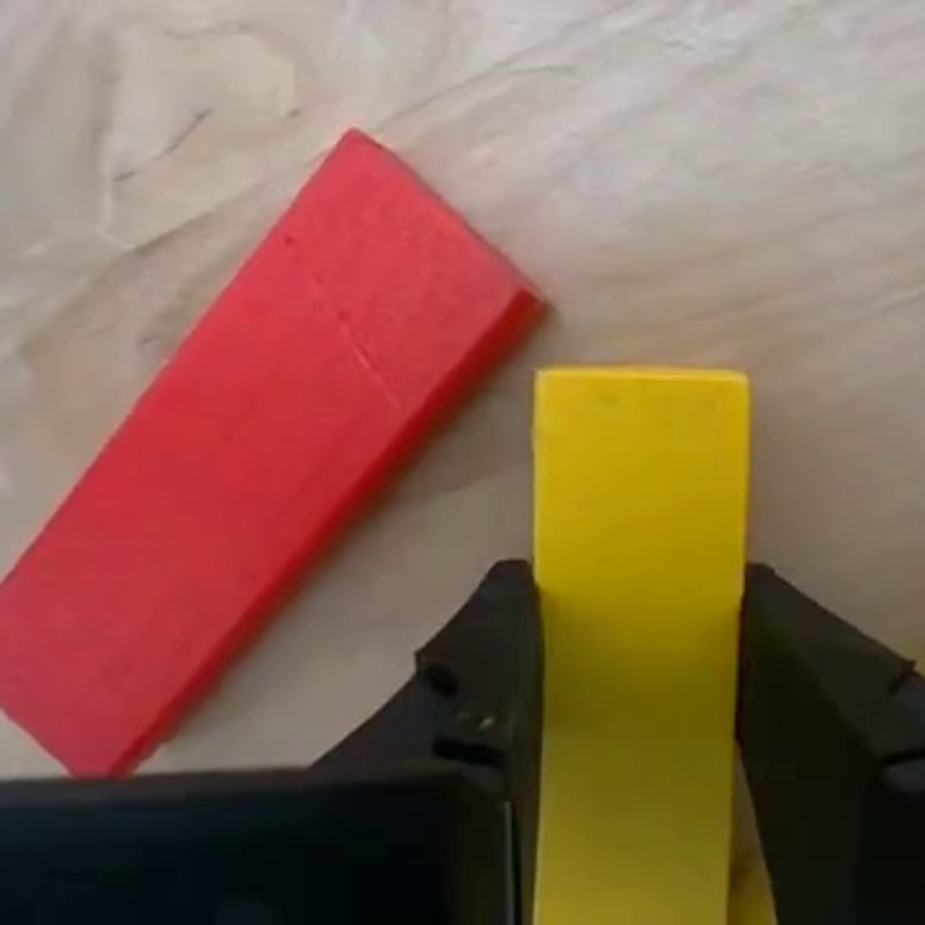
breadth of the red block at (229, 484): 2.9 cm
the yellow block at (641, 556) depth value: 9.0 cm
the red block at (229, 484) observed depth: 10.1 cm
